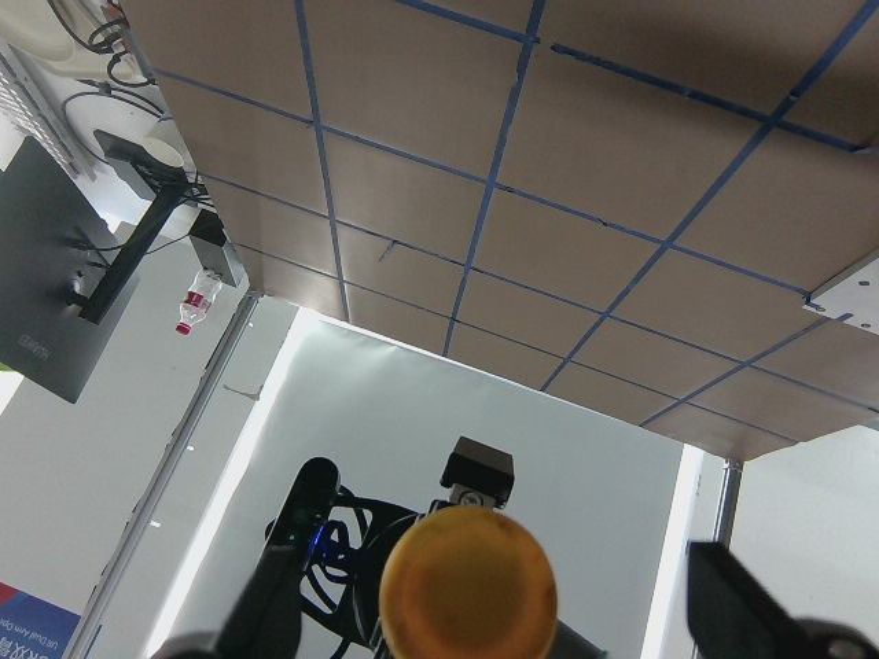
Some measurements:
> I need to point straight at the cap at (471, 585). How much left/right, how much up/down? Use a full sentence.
Along its own axes, the gripper should go toward the cap at (471, 585) by 0.2 inches left and 0.2 inches down.
